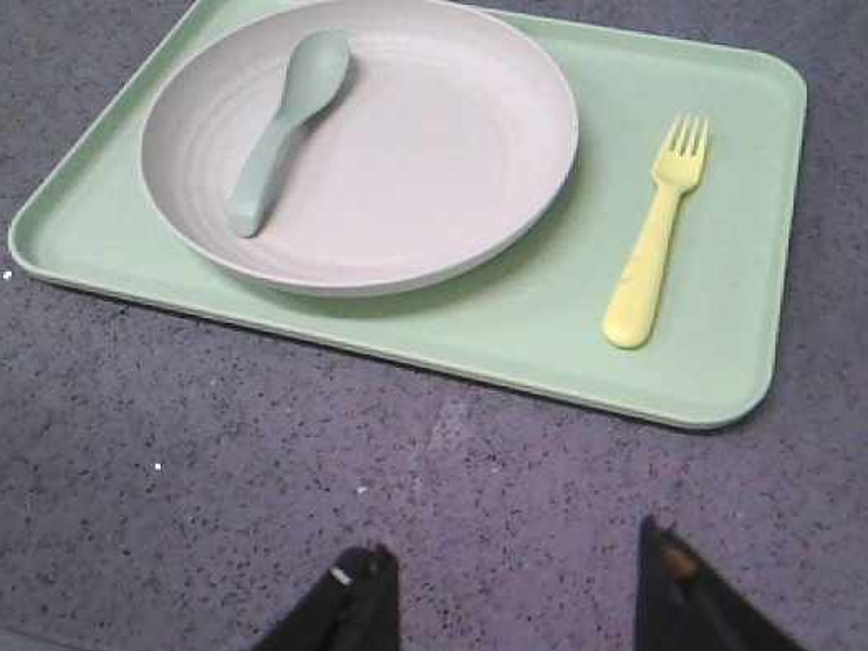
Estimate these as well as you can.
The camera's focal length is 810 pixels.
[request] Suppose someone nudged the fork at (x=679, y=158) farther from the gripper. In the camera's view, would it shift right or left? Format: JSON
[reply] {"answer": "right"}
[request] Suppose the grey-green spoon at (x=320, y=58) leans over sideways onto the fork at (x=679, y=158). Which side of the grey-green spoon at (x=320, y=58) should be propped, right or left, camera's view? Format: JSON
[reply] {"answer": "right"}
